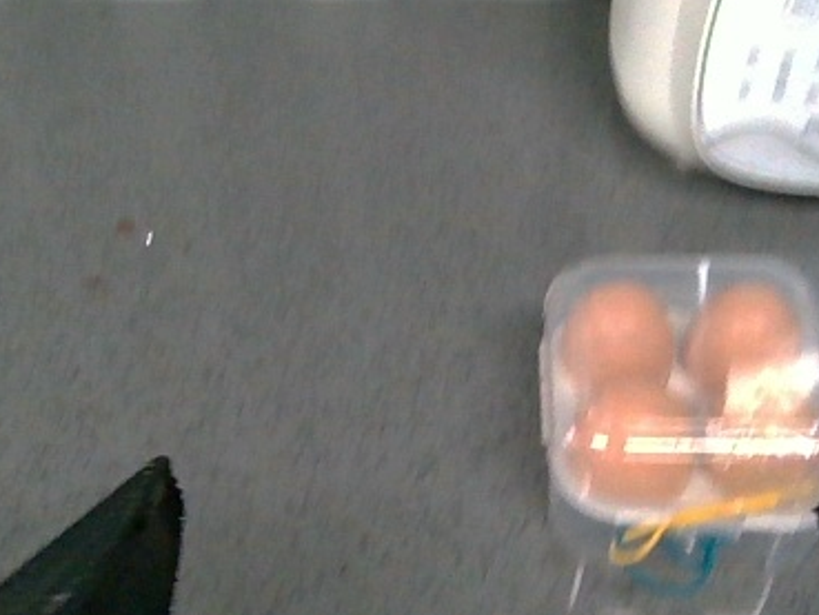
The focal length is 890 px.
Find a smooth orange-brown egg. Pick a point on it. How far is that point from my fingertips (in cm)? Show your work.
Where the fingertips would meet: pixel (496, 493), depth ≈ 10.2 cm
Smooth orange-brown egg: pixel (613, 336), depth ≈ 31.3 cm
Ahead = object depth - fingertip depth = 31.3 - 10.2 = 21.1 cm
Right of the fingertips ≈ 6.0 cm
Down from the fingertips ≈ -1.1 cm
Total distance = √(ahead² + right² + down²) = √(21.1² + 6.0² + (-1.1)²) = 22.0 cm
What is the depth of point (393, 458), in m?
0.347
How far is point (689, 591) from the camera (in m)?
0.301
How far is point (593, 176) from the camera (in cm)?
48.1
